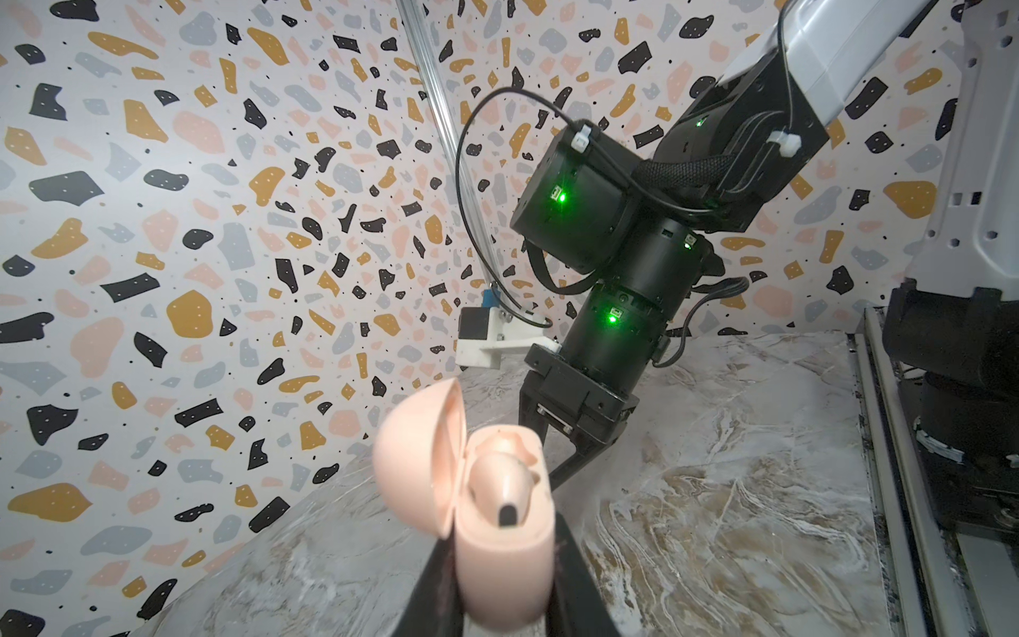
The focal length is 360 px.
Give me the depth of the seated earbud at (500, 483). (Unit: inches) 2.8 in
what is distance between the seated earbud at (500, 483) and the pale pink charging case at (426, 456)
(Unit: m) 0.016 m
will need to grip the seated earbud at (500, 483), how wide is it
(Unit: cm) 1.3 cm
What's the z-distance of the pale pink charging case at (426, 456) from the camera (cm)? 7.1 cm
